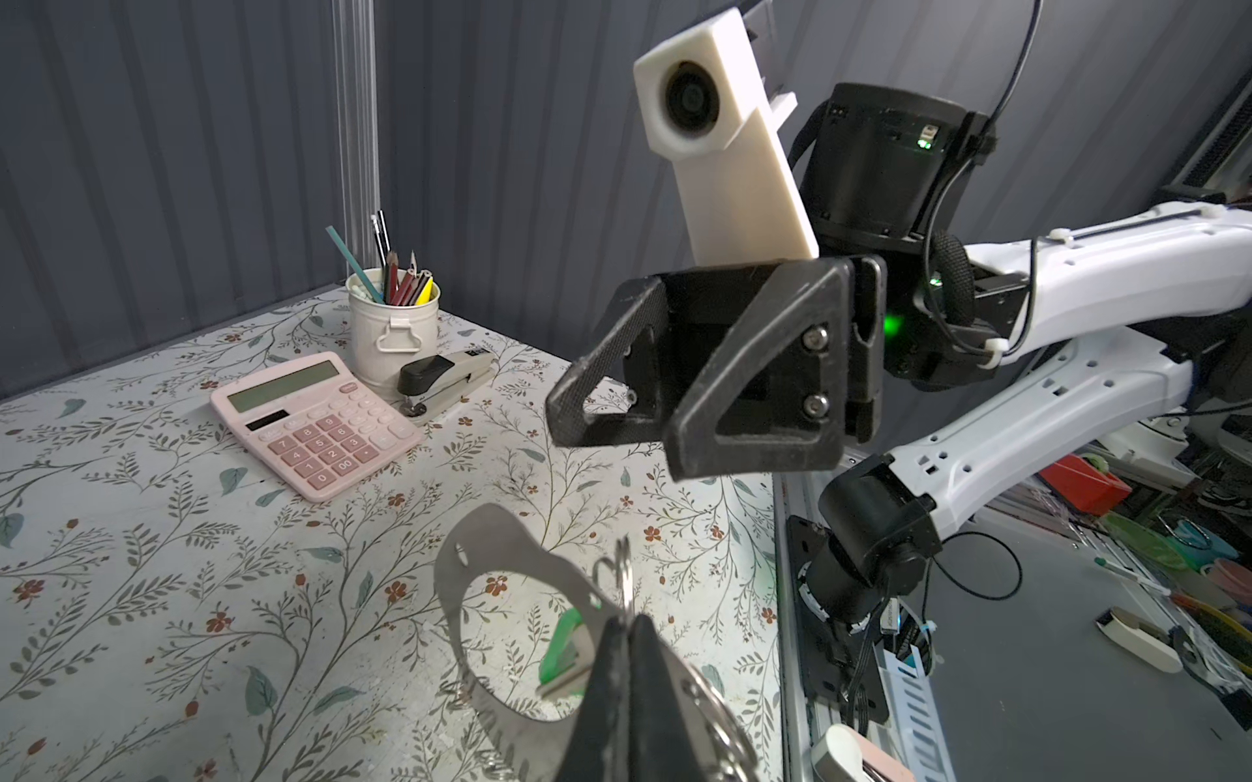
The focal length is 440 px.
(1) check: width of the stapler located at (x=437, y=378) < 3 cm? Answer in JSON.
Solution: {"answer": false}
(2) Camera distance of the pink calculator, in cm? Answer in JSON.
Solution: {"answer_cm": 42.6}
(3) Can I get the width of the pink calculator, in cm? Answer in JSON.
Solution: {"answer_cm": 15.2}
